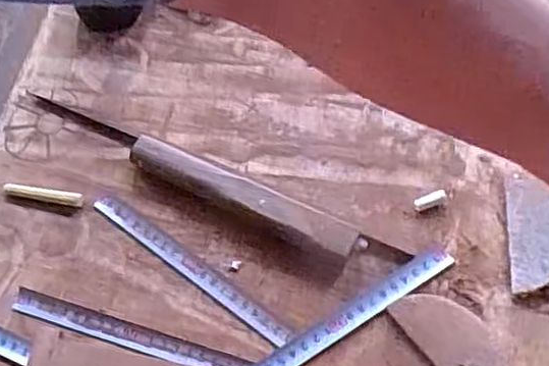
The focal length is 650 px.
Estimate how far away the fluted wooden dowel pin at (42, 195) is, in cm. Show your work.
Opposite edges: (2, 189), (83, 201)
Physical size parallel to the image plane ≈ 6.7 cm
Size in pixels = √((83 - 2)² + (201 - 189)²) = 82 px
Depth = focal length × physical size / size in pixels = 650 × 6.7 / 82 = 53.1 cm
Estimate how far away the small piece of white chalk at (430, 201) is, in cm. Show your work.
Opposite edges: (413, 207), (447, 195)
Physical size parallel to the image plane ≈ 2.8 cm
Size in pixels = √((447 - 413)² + (207 - 195)²) = 36 px
Depth = focal length × physical size / size in pixels = 650 × 2.8 / 36 = 50.6 cm
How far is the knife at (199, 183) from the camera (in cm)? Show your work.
Opposite edges: (30, 93), (357, 241)
Physical size parallel to the image plane ≈ 29.0 cm
Size in pixels = √((357 - 30)² + (241 - 93)²) = 359 px
Depth = focal length × physical size / size in pixels = 650 × 29.0 / 359 = 52.5 cm
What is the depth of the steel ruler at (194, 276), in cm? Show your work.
Opposite edges: (102, 199), (287, 340)
Physical size parallel to the image plane ≈ 17.8 cm
Size in pixels = √((287 - 102)² + (340 - 199)²) = 233 px
Depth = focal length × physical size / size in pixels = 650 × 17.8 / 233 = 49.7 cm
